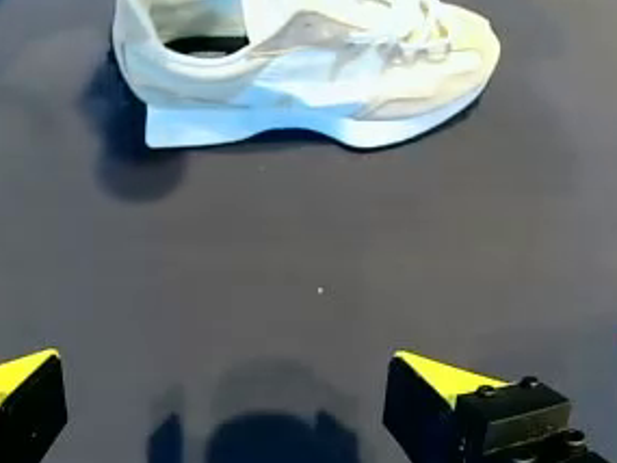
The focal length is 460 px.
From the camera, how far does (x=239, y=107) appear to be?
0.290m

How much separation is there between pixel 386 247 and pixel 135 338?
0.176 metres

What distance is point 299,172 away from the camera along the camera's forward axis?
1.056 ft

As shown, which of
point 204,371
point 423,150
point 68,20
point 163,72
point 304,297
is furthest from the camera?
point 68,20

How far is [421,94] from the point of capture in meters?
0.300

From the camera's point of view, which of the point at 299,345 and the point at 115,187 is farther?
the point at 115,187

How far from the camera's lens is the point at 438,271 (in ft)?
0.998

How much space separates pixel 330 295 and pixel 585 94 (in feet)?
1.051

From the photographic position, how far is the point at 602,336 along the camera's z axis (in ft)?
0.967

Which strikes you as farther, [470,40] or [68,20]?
[68,20]

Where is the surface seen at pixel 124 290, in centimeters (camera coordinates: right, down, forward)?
(-12.1, 4.1, 28.3)

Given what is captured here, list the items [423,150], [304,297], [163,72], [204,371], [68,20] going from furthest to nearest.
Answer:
[68,20]
[423,150]
[304,297]
[204,371]
[163,72]

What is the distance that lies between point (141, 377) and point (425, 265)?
20.0cm

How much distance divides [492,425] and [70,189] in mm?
320

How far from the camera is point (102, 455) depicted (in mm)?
245

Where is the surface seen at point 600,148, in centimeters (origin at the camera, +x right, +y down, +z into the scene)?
(27.3, -6.8, 35.2)

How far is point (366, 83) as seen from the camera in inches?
11.28

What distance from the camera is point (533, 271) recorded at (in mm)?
309

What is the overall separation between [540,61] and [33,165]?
18.28 inches

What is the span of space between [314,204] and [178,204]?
0.311 feet

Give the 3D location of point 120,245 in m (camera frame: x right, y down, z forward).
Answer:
(-0.128, 0.011, 0.294)

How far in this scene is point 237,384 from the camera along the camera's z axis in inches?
10.64

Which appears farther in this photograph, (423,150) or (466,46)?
(423,150)
